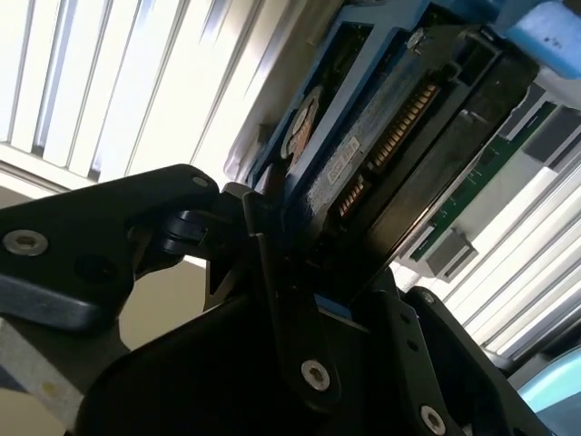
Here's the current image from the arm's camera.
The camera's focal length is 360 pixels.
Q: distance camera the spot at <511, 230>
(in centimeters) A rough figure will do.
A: about 30 cm
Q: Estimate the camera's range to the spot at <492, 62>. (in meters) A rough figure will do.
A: about 0.08 m
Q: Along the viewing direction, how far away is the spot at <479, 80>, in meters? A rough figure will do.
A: about 0.08 m
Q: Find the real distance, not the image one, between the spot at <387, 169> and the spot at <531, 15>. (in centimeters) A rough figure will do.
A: about 4 cm
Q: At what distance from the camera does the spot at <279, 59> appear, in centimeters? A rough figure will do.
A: about 23 cm
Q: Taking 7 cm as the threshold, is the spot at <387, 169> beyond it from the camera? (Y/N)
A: Y
